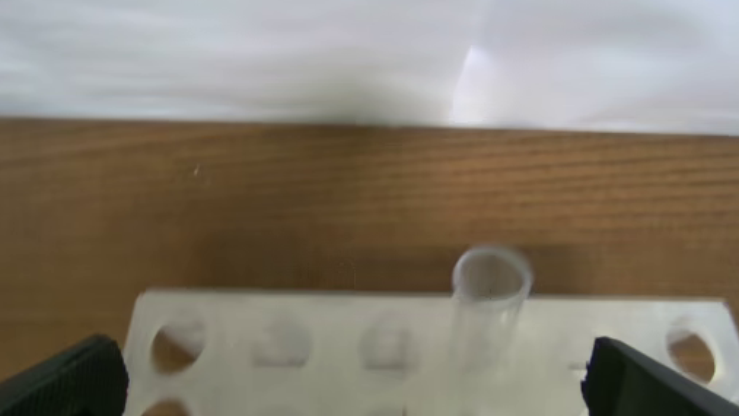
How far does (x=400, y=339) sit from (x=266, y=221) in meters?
0.141

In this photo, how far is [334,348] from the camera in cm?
14.0

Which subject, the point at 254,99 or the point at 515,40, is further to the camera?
the point at 254,99

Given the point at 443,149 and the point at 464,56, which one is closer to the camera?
the point at 464,56

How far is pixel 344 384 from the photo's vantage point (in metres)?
0.135

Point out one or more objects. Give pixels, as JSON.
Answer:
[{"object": "clear upright test tube", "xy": [487, 302]}]

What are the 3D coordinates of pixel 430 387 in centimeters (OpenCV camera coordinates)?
(1.7, 5.1, 13.5)

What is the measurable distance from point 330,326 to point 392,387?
2.5 centimetres

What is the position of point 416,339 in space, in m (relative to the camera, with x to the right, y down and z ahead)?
(0.014, 0.039, 0.141)

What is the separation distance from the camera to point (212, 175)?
0.277m

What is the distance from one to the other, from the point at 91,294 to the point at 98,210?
5.0 centimetres

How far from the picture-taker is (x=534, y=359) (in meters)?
0.139

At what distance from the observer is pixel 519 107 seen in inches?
11.19

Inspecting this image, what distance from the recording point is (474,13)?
0.231 metres

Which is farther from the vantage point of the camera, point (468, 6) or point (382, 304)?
point (468, 6)

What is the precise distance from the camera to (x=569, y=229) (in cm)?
26.3

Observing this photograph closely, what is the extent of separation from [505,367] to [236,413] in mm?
78

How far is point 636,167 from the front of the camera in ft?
0.940
